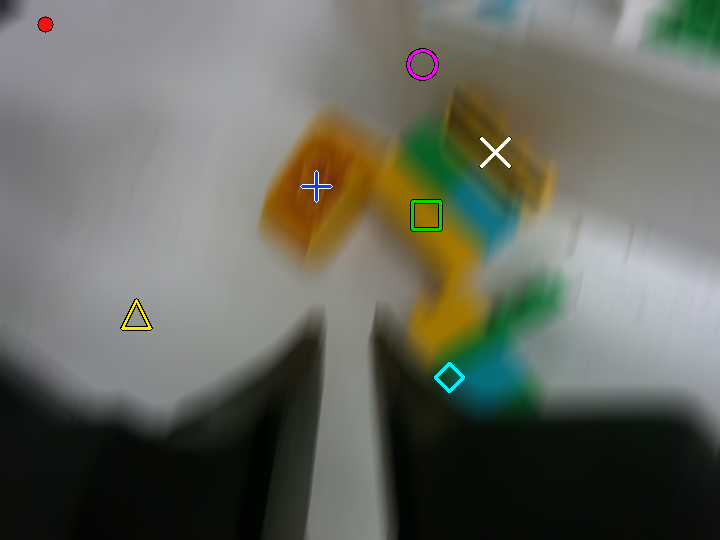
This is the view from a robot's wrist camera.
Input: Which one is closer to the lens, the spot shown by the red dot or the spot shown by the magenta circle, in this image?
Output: The spot shown by the magenta circle
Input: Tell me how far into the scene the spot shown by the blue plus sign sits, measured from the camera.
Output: 21.2 centimetres
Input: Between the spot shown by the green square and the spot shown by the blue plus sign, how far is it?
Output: 5.4 centimetres
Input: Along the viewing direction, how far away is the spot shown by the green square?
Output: 20.0 centimetres
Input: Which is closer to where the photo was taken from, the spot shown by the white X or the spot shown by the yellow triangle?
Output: The spot shown by the white X
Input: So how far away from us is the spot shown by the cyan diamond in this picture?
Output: 19.2 centimetres
